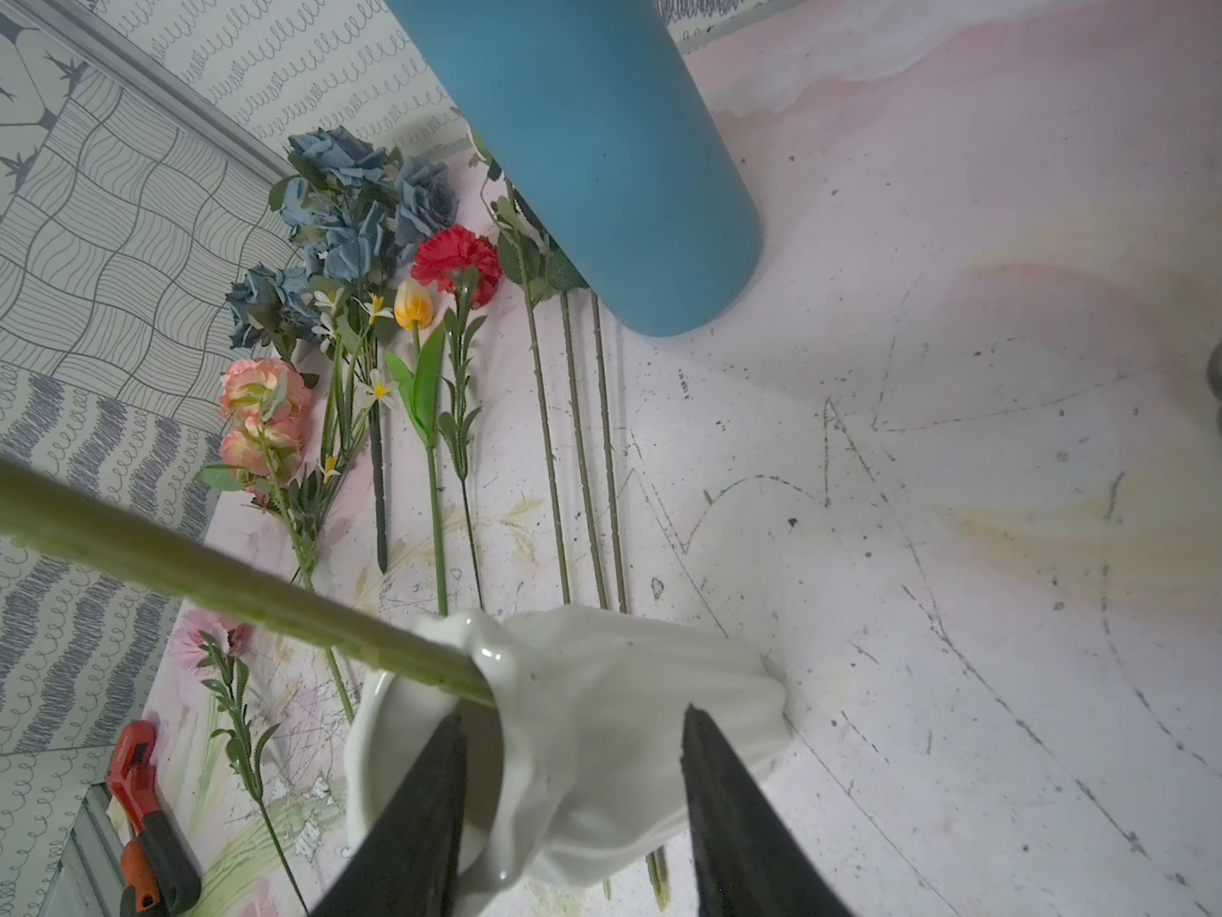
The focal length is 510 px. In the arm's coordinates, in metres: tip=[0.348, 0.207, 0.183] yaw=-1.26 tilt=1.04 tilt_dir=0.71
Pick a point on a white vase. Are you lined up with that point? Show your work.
White vase: pixel (635, 714)
Where the gripper would land, going straight down: (572, 741)
Offset right in the image ≈ -0.006 m (measured parallel to the ground, though from here the point appears right of the landing spot)
Offset up in the image ≈ 0.005 m
Image right, in the arm's axes = (cos(yaw), sin(yaw)) = (cos(-1.26), sin(-1.26)) = (0.306, -0.952)
Image up, in the arm's axes = (-sin(yaw), cos(yaw)) = (0.952, 0.306)
Move = offset right * image right + offset up * image up = -0.006 * (0.306, -0.952) + 0.005 * (0.952, 0.306) = (0.003, 0.007) m
New position = tip + move = (0.348, 0.207) + (0.003, 0.007) = (0.351, 0.214) m
Length of the move = sqrt(0.003^2 + 0.007^2) = 0.008 m
Lined up (within 0.02 m)? 0.008 < 0.02, so yes
